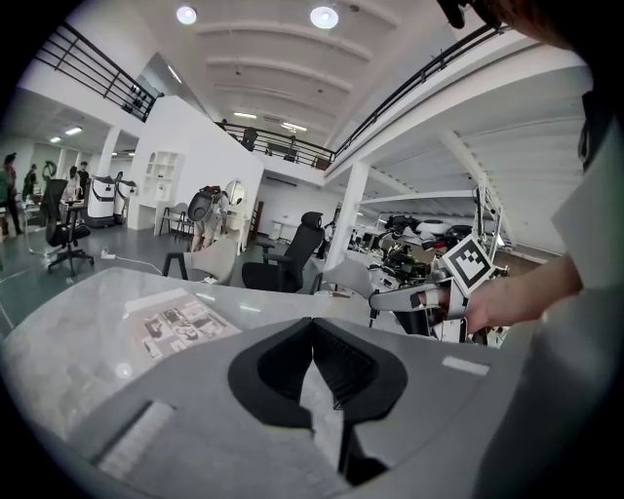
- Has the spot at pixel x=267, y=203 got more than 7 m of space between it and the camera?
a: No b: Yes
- a
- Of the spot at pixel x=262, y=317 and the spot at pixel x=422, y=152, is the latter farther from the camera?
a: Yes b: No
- a
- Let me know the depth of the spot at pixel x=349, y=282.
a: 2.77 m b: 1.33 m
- b
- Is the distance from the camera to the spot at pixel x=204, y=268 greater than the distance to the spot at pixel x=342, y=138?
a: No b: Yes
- a
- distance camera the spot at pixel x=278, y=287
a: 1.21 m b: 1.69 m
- a
